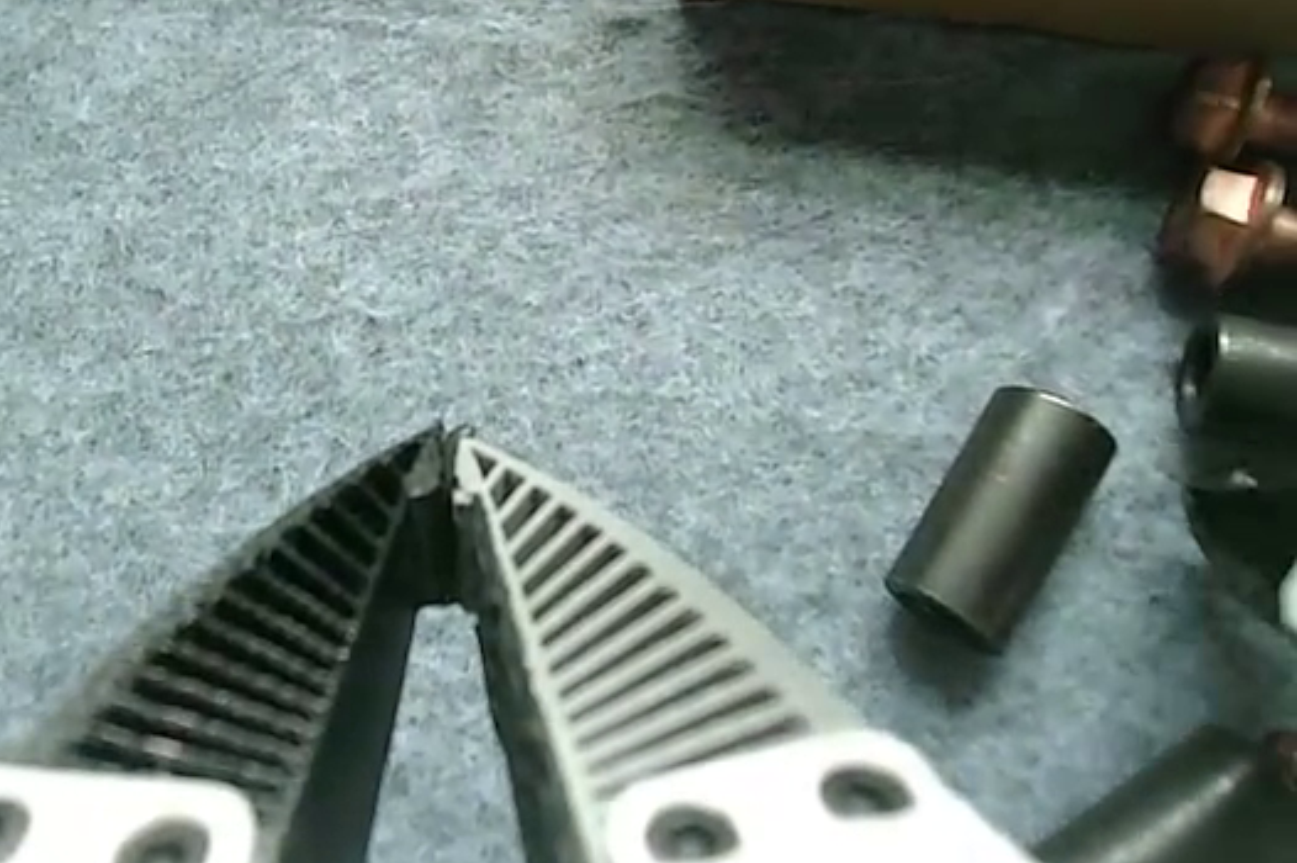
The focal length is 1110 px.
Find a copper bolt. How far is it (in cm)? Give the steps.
Pixel: (1229, 114)
Endpoints: (1235, 60), (1235, 159)
Apparent size = 159 - 60 = 99 px
Actual size ≈ 1.5 cm
Distance from the camera = focal length * actual size / apparent size = 1110 * 1.5 / 99 = 16.8 cm
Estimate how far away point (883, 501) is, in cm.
16.8
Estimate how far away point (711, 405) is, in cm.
17.9
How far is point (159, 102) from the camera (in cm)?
22.5
